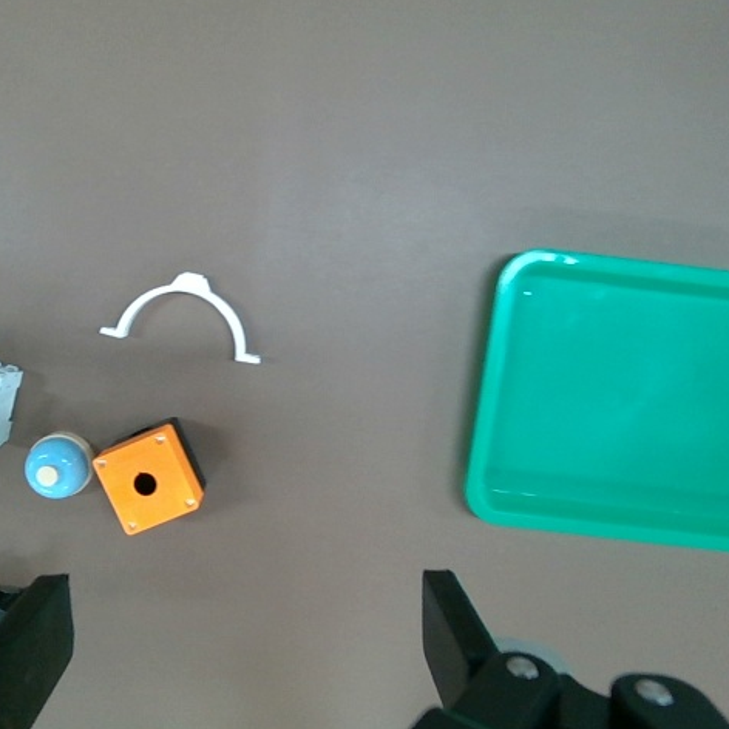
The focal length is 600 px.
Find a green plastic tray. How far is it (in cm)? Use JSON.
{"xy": [627, 420], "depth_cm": 58.4}
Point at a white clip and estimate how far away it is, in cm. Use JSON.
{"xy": [192, 284], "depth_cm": 56.0}
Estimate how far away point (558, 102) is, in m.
0.546
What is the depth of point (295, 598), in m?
0.618
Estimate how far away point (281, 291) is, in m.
0.574
